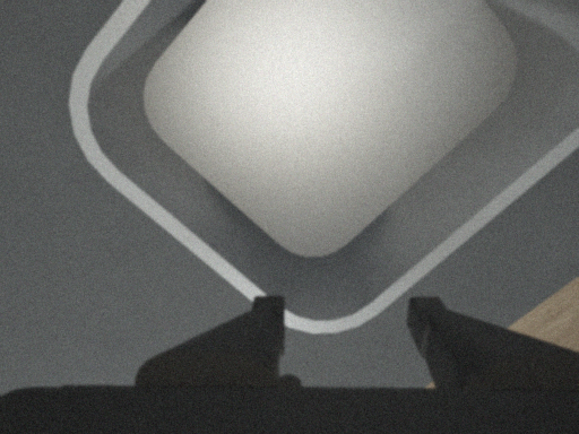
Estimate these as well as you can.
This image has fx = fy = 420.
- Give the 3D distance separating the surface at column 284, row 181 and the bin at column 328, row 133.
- 2.7 cm
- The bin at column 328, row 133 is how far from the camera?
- 17.6 cm
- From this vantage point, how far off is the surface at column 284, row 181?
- 18.3 cm
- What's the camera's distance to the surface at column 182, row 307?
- 20.6 cm
